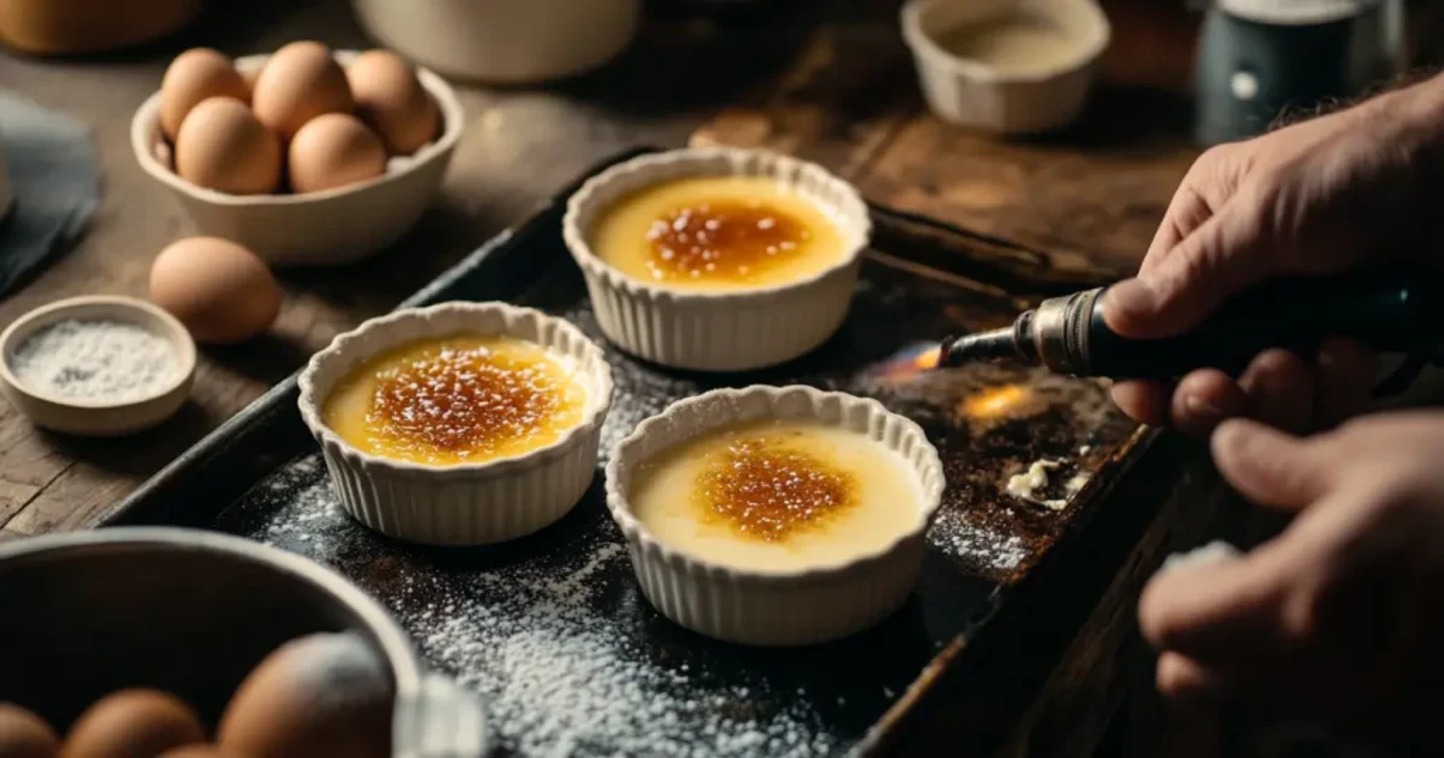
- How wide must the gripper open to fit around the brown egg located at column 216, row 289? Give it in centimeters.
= 4.8
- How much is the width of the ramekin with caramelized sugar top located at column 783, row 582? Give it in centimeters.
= 9.9
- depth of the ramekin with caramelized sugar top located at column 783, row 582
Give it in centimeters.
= 72.5
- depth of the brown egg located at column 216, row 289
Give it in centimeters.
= 85.8
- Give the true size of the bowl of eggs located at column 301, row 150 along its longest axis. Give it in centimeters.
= 12.6
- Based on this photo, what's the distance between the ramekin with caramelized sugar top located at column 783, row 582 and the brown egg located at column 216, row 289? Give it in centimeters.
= 26.2
